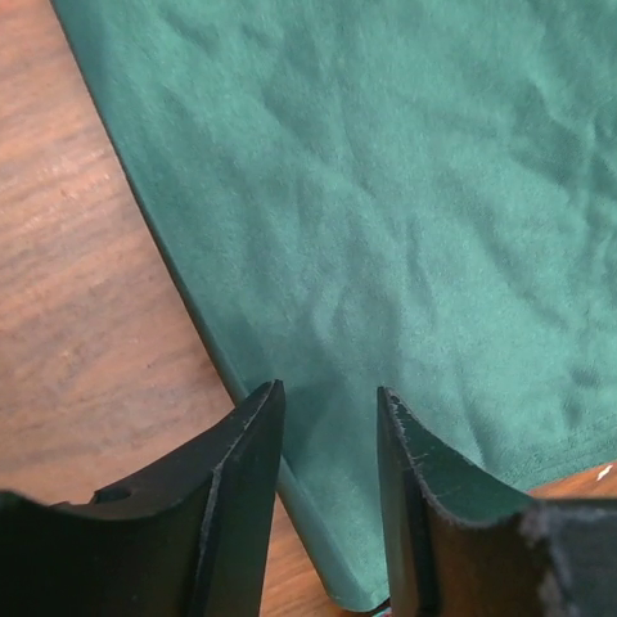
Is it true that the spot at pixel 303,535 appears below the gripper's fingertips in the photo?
Yes.
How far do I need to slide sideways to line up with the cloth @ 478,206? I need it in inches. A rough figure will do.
Looks like 2 in right.
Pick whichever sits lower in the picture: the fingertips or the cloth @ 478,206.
The fingertips are lower in the picture.
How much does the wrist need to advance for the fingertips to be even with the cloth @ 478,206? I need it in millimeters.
About 64 mm, forward only.
